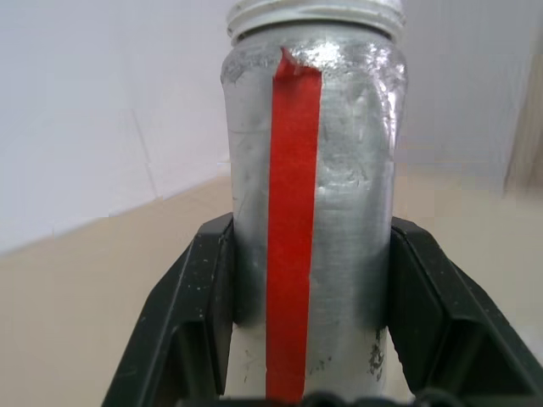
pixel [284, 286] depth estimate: 7.2 centimetres
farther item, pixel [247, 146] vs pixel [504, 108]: Pixel [504, 108]
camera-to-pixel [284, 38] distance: 6.5 centimetres
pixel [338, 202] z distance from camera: 6.8 centimetres
